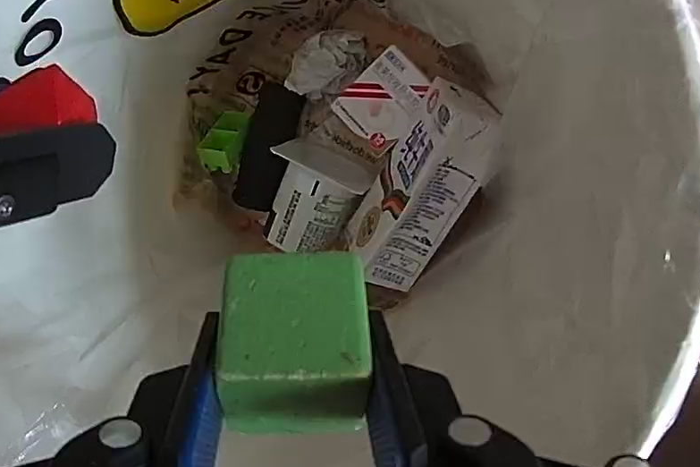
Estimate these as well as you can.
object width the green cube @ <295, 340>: 1.1 inches
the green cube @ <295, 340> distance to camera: 3.8 inches
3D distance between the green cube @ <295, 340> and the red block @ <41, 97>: 3.2 inches
